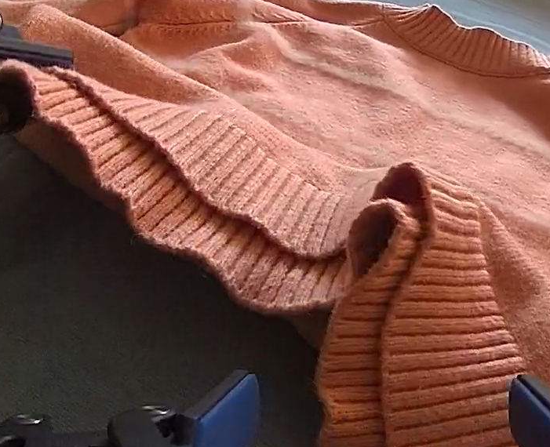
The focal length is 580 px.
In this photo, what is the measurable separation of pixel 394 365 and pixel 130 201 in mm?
96

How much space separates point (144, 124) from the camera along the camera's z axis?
0.636 ft

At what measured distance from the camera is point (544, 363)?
187 millimetres

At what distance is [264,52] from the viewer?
0.415 metres

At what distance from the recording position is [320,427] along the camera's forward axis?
7.81 inches

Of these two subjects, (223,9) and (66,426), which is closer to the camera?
(66,426)

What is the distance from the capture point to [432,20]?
47.2 centimetres

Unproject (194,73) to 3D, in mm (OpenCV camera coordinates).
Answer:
(-54, -96, 369)

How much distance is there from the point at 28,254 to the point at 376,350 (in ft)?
0.518

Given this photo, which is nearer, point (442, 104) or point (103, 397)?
point (103, 397)

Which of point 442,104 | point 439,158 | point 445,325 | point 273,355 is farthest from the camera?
point 442,104

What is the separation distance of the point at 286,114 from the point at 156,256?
0.470 feet

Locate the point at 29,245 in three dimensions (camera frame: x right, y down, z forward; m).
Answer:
(-0.112, 0.009, 0.249)

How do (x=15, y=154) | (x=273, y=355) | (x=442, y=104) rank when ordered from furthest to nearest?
(x=442, y=104) → (x=15, y=154) → (x=273, y=355)

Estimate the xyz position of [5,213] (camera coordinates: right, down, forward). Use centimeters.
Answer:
(-13.1, -0.6, 26.2)

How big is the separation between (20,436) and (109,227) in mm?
184

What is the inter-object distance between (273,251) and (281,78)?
0.245 meters

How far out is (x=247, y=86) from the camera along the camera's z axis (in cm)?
38.1

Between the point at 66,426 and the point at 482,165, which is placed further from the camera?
the point at 482,165

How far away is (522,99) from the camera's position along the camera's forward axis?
413 millimetres

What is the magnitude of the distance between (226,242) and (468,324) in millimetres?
80

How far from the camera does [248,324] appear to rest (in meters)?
0.232

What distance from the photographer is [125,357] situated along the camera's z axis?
0.212 meters
